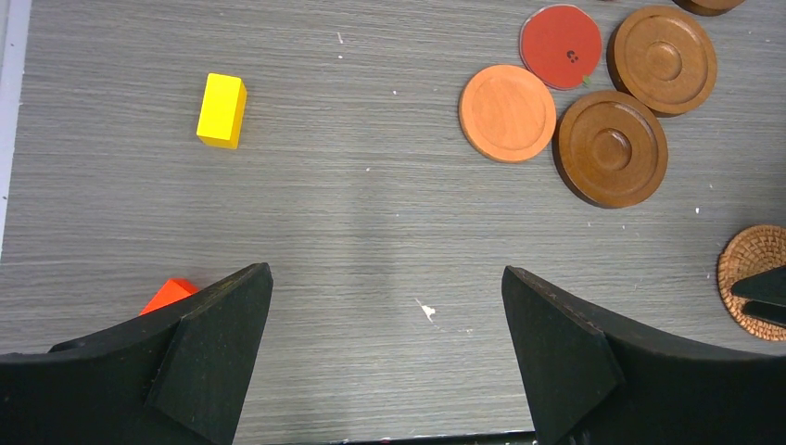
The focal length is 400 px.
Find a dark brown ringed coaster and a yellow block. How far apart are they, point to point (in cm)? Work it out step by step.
Dark brown ringed coaster: at (610, 147), depth ≈ 36.6 cm
Yellow block: at (221, 102), depth ≈ 30.1 cm
Offset in the image plane ≈ 33.0 cm
Depth offset = 36.6 − 30.1 = 6.5 cm
Distance = √(offset in the image plane² + depth offset²) = √(33.0² + 6.5²) = 33.6 cm
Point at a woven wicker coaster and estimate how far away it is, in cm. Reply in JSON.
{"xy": [754, 254], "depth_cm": 37.5}
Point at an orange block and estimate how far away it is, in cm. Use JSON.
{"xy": [172, 287], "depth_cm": 28.2}
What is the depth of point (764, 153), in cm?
39.4
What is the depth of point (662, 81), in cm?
37.9
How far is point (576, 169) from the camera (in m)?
0.353
